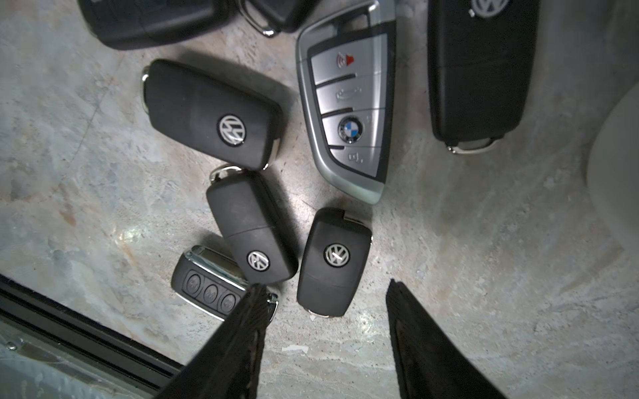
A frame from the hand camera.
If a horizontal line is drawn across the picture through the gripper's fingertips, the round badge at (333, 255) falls above it.
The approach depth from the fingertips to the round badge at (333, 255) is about 3.2 cm.
